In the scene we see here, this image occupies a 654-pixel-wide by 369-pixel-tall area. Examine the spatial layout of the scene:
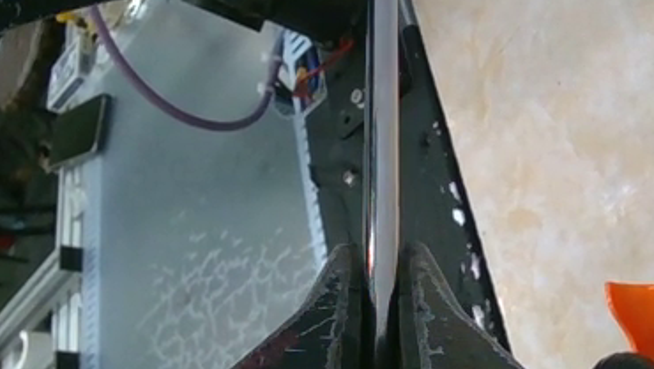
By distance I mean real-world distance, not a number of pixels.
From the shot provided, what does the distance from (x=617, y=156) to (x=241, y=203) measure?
33.9 cm

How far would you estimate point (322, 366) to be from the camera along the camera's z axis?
0.089 metres

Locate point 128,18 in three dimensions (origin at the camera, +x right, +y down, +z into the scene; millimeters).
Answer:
(-233, -198, 929)

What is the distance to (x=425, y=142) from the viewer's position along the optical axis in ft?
1.523

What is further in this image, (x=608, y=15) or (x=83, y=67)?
(x=83, y=67)

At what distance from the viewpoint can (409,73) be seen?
0.492 metres

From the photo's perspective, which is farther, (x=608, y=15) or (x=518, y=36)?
(x=518, y=36)

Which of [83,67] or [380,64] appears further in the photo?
[83,67]

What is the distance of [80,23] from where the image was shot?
1.051 m

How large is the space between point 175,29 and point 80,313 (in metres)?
0.316

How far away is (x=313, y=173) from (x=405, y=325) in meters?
0.441

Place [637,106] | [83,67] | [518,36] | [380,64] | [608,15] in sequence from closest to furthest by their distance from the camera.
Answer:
[380,64] → [637,106] → [608,15] → [518,36] → [83,67]

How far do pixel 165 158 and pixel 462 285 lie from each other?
0.422 m

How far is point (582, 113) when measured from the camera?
374mm

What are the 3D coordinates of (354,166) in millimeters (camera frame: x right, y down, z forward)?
(19, -12, 508)

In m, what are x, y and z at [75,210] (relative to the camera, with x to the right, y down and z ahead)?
(-0.290, 0.030, 0.925)

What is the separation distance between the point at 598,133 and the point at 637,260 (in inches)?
2.67

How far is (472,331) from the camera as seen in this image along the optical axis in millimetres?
100

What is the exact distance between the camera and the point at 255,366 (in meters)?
0.090

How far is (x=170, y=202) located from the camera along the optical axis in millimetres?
725

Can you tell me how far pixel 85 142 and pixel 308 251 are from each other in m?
0.471

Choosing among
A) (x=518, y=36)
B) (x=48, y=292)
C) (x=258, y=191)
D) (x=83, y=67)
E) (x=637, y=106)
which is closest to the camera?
(x=637, y=106)

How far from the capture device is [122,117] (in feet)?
2.884
